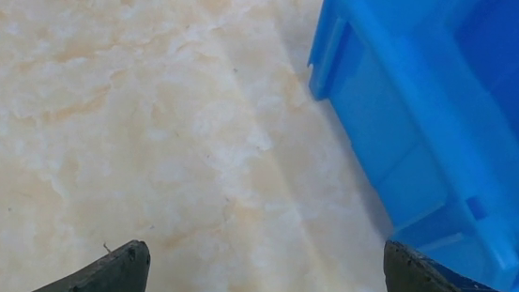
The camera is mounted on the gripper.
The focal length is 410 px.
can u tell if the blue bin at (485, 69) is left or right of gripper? Right
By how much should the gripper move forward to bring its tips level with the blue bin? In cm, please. 21.1cm
